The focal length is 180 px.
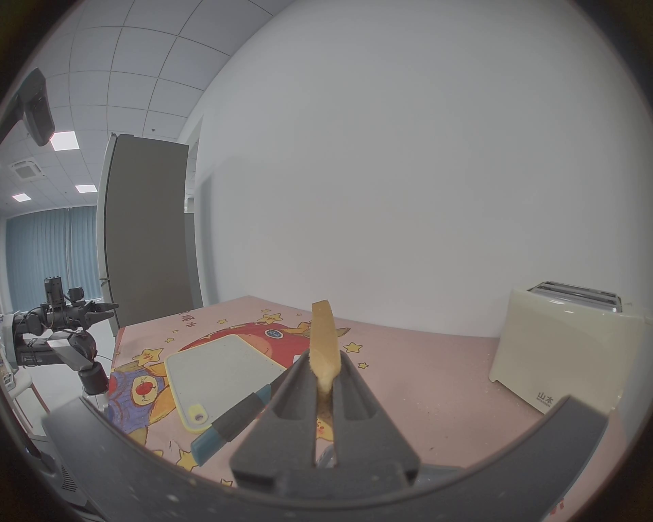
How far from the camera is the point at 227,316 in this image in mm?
572

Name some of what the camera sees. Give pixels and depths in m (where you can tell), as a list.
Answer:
- knife [229,425]
- board [220,371]: 0.277 m
- toaster [569,346]
- bread [324,340]: 0.080 m

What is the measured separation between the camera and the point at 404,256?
413 mm

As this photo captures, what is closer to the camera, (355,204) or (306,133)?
(355,204)

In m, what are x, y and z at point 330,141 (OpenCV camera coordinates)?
(0.016, -0.377, 0.492)

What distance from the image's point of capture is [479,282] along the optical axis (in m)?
0.32

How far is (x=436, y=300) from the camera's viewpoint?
1.228ft

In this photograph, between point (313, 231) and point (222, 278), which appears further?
point (222, 278)

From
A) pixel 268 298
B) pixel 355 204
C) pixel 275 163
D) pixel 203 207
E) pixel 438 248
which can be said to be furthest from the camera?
pixel 203 207

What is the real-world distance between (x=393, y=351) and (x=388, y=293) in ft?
0.50

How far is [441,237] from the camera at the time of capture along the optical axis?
1.175 ft

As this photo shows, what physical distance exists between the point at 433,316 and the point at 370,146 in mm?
474

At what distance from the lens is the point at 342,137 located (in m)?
0.47

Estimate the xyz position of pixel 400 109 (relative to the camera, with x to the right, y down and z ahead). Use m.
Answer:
(0.201, -0.405, 0.359)

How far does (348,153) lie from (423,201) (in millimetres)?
255

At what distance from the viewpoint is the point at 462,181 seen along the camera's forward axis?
1.031ft

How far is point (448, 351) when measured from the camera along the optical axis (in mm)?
297

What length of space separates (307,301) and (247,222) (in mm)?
477
